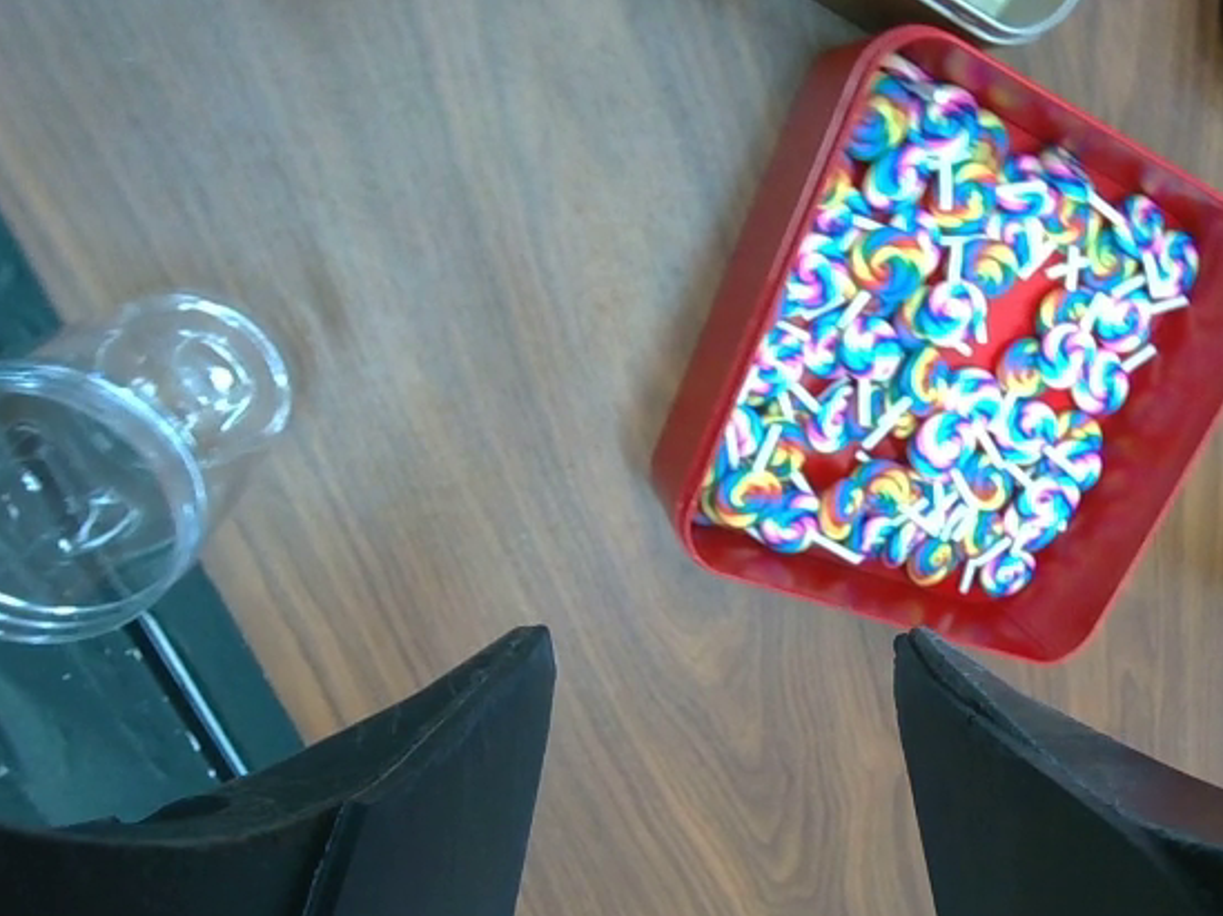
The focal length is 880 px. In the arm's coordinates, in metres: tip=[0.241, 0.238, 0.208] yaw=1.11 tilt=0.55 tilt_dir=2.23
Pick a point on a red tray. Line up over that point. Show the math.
Red tray: at (1208, 344)
Where the gripper would land: (589, 388)
Error right in the picture ≈ 0.241 m
Error up in the picture ≈ 0.012 m
Picture right, in the arm's axes = (cos(yaw), sin(yaw)) = (cos(1.11), sin(1.11)) = (0.445, 0.896)
Picture up, in the arm's axes = (-sin(yaw), cos(yaw)) = (-0.896, 0.445)
Move = error right * picture right + error up * picture up = 0.241 * (0.445, 0.896) + 0.012 * (-0.896, 0.445) = (0.096, 0.221) m
Goal = tip + move = (0.241, 0.238) + (0.096, 0.221) = (0.337, 0.459) m
Length of the move = sqrt(0.096^2 + 0.221^2) = 0.241 m
Lined up before moving (within 0.02 m)? 0.241 >= 0.02, so no
